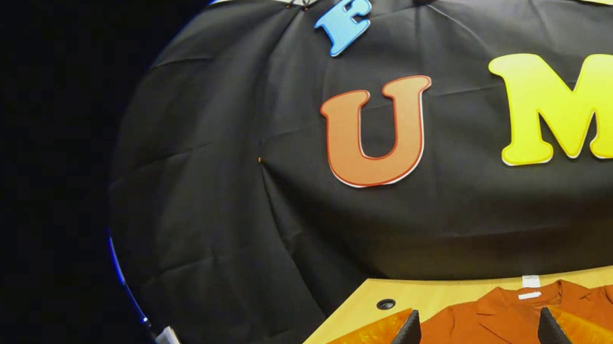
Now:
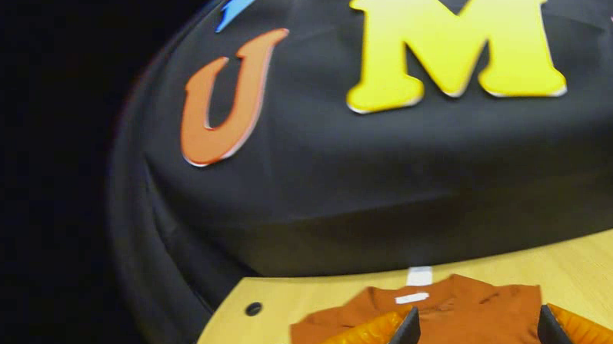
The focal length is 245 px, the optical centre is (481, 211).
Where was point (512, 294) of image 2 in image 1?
[603, 294]
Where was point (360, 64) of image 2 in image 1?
[509, 128]
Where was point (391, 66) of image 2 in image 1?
[531, 132]
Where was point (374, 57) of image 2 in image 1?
[517, 123]
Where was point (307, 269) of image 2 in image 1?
[438, 274]
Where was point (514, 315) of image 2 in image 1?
[604, 310]
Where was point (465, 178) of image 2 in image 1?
[578, 214]
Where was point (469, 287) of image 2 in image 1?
[571, 289]
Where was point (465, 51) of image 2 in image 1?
[580, 123]
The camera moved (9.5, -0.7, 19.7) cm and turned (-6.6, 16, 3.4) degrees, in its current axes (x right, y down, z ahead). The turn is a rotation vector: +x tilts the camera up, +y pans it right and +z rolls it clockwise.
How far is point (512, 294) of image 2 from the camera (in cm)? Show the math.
Match in image 1: (603, 294)
Lens distortion: too large to triangulate
Depth: about 41.8 cm
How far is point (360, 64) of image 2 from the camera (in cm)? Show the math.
Match in image 1: (509, 128)
Lens distortion: too large to triangulate
Depth: about 29.0 cm
